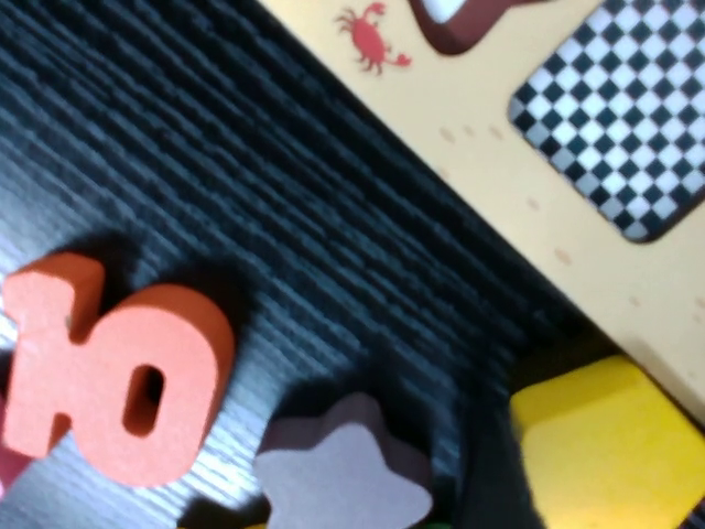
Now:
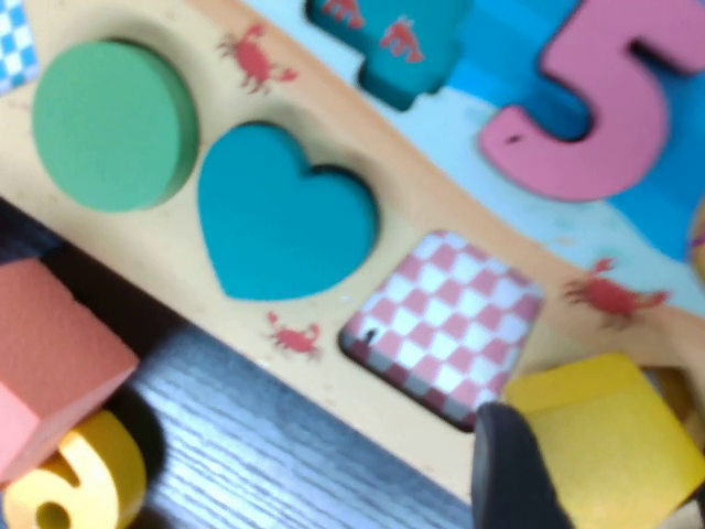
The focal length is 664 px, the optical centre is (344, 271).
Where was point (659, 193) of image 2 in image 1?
out of view
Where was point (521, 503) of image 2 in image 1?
on the gripper
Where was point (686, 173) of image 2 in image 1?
out of view
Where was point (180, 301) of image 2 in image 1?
out of view
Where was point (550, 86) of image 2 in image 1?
out of view
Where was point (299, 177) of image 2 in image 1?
out of view
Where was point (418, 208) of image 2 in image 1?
out of view
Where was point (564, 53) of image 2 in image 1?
out of view
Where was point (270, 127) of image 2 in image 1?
out of view
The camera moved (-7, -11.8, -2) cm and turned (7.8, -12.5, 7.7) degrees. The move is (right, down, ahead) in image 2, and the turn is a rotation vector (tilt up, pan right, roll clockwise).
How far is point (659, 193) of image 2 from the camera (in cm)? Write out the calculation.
Same point in image 1: out of view, so can't triangulate
Estimated depth ≈ 9.2 cm
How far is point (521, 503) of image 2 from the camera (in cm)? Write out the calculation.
Same point in image 1: it moves with the camera, so can't triangulate
Estimated depth ≈ 8.1 cm
